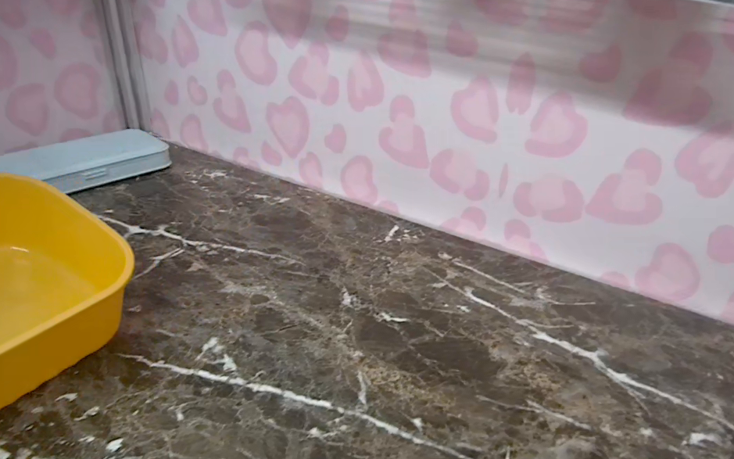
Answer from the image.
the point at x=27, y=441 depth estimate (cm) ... 33.4
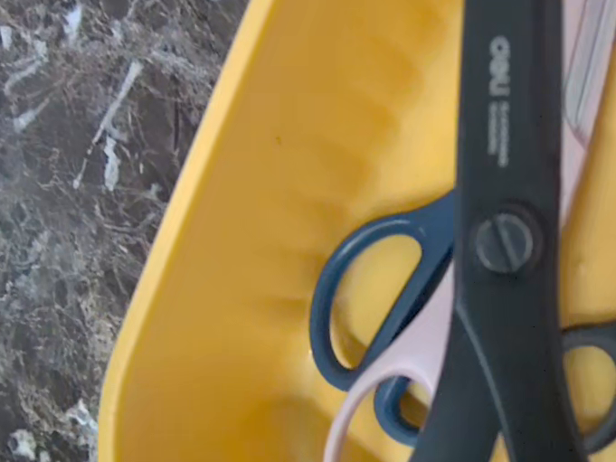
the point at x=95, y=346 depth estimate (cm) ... 27.6
